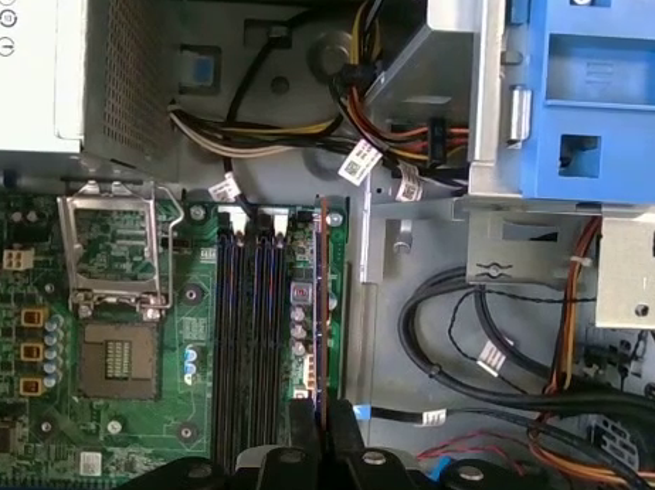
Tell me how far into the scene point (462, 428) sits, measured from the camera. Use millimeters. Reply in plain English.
From the lens, point (462, 428) is about 324 millimeters away.
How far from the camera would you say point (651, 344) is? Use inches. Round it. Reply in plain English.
The range from the camera to point (651, 344) is 11 inches.
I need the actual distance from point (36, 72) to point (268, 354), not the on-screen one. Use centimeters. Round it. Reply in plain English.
Point (268, 354) lies at a distance from point (36, 72) of about 19 centimeters.
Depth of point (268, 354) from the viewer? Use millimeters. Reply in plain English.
The range from the camera to point (268, 354) is 292 millimeters.
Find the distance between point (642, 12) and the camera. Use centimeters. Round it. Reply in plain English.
Looking through the camera, point (642, 12) is about 15 centimeters away.
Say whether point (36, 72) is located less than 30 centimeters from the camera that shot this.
yes
